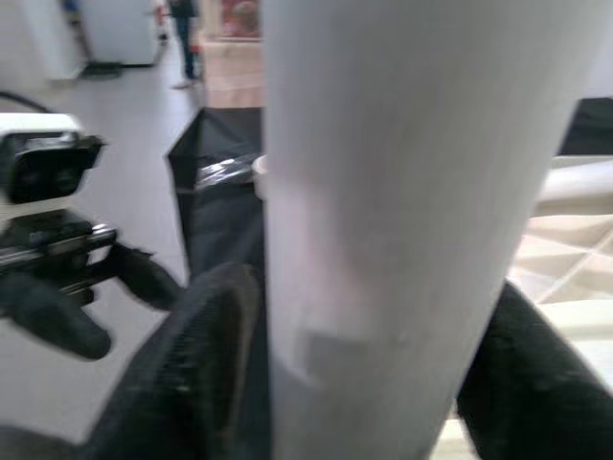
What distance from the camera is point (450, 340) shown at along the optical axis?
0.060m

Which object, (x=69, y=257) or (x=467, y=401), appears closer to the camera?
(x=467, y=401)

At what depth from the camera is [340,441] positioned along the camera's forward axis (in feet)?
0.225

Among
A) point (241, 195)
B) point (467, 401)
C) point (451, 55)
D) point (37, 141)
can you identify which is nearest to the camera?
point (451, 55)

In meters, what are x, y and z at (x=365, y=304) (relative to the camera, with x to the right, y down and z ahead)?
(0.008, 0.012, 0.058)

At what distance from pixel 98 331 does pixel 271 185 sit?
17.9 centimetres

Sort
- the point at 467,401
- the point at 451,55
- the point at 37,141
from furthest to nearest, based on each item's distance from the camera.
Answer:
the point at 37,141 → the point at 467,401 → the point at 451,55

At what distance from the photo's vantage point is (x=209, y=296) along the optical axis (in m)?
0.076

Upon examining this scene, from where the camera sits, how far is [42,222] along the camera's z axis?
233mm

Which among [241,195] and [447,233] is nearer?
[447,233]

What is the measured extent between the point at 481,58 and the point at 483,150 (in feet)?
0.039

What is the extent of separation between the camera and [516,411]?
60 millimetres

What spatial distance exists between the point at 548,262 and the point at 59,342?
0.354 metres

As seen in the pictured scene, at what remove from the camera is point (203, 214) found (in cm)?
39.2

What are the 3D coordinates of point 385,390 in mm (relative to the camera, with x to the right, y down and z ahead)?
(12, 27, 62)

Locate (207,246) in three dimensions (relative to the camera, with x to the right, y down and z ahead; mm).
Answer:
(-92, 20, 353)

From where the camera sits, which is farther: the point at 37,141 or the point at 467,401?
the point at 37,141

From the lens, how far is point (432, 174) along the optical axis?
54mm

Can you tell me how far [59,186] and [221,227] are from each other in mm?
161

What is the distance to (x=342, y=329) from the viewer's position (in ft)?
0.197

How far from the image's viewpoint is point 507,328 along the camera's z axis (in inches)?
2.51

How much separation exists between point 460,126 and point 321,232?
0.079 feet

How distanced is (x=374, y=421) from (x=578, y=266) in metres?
0.331
